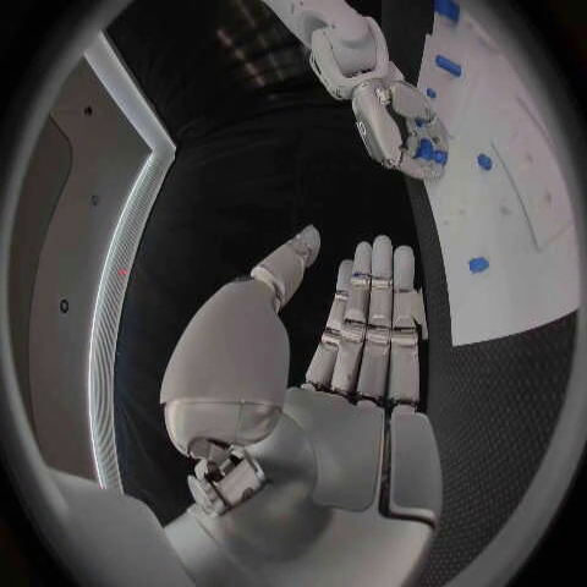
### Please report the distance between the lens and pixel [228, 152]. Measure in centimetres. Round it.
~105 centimetres

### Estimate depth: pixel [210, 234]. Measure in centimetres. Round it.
~80 centimetres

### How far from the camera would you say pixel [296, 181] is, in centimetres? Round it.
~82 centimetres

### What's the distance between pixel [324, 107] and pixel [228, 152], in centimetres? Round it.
~83 centimetres

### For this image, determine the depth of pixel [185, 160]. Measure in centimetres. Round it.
~115 centimetres

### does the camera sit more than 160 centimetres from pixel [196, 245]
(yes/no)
no

